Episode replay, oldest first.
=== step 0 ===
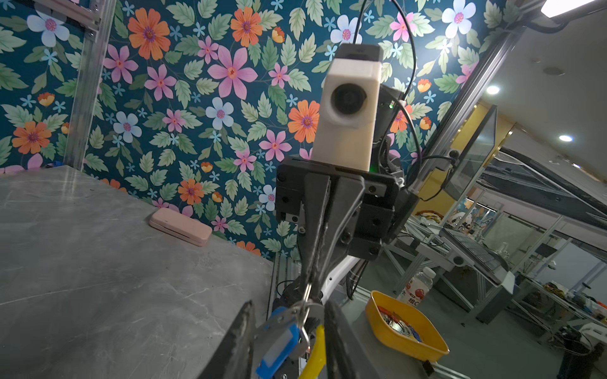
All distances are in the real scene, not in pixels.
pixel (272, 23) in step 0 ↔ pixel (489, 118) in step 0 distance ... 590 millimeters
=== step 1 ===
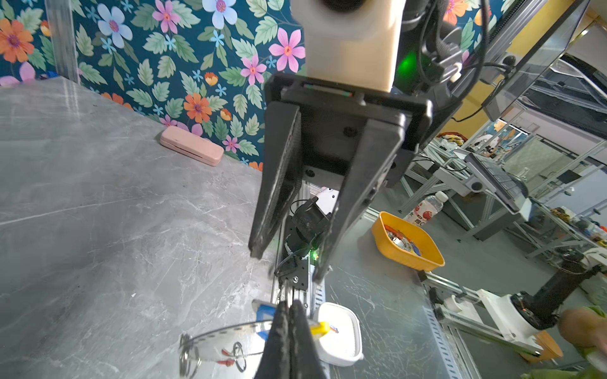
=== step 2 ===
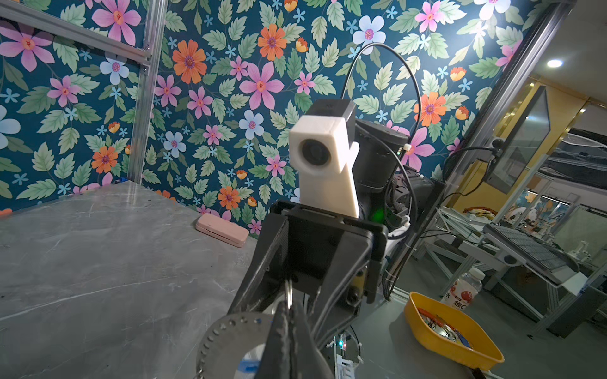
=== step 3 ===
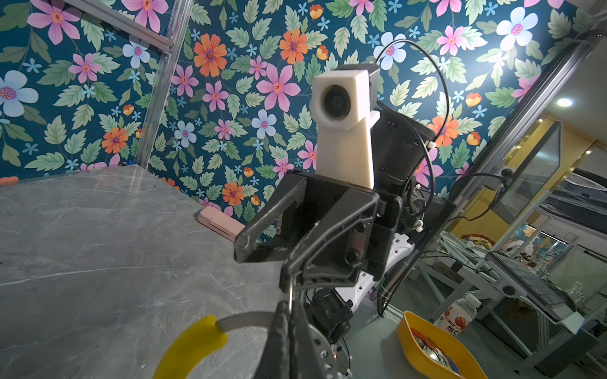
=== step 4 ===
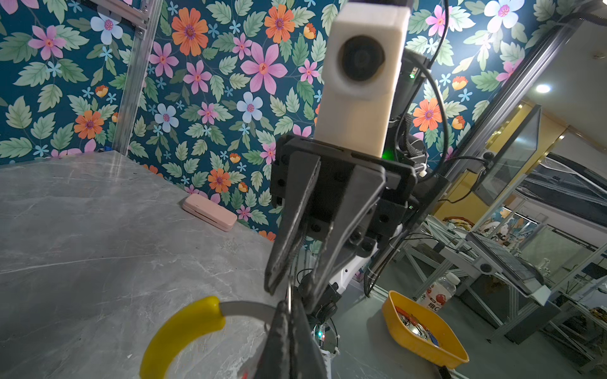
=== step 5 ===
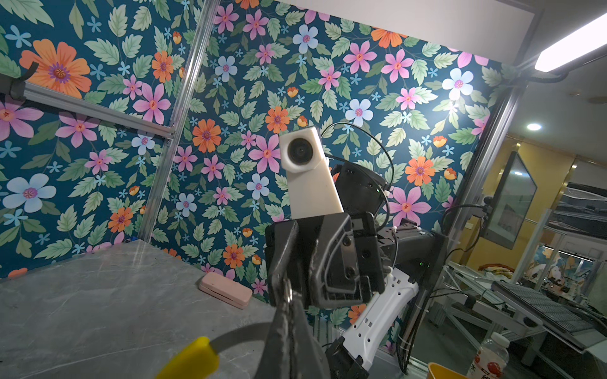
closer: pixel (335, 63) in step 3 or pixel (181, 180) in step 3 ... Pixel (335, 63) in step 3
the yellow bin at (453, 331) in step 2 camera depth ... 700 millimeters
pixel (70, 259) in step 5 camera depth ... 595 millimeters
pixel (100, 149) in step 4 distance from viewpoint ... 720 millimeters
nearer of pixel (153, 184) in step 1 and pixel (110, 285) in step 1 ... Pixel (110, 285) in step 1
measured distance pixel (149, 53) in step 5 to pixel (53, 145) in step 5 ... 342 millimeters
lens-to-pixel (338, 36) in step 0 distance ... 590 millimeters
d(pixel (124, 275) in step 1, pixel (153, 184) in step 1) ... 210 millimeters
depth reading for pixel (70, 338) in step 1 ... 277 millimeters
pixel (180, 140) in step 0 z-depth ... 685 millimeters
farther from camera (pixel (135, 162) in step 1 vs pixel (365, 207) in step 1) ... Pixel (135, 162) in step 1
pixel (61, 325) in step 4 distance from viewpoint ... 313 millimeters
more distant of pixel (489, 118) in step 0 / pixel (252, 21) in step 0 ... Pixel (252, 21) in step 0
